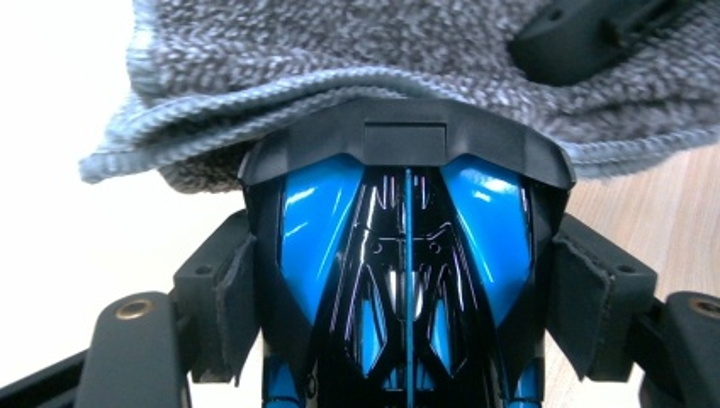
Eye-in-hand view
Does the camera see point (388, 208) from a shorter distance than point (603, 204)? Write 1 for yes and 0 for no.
1
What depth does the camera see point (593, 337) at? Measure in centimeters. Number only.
6.5
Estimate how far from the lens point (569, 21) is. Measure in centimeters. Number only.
8.1
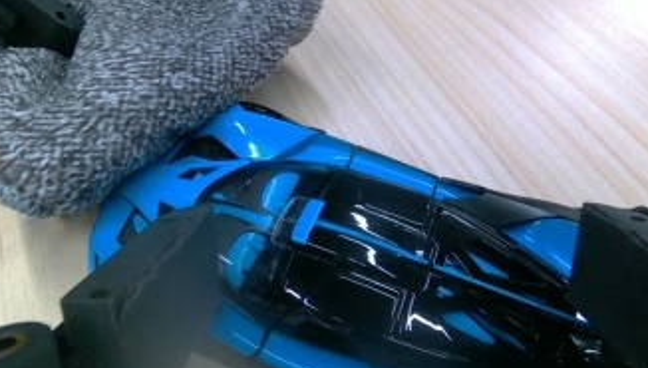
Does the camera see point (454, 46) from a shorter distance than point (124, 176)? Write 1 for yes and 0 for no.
0
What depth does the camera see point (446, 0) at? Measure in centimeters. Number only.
19.7
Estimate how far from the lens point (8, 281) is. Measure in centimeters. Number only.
13.0
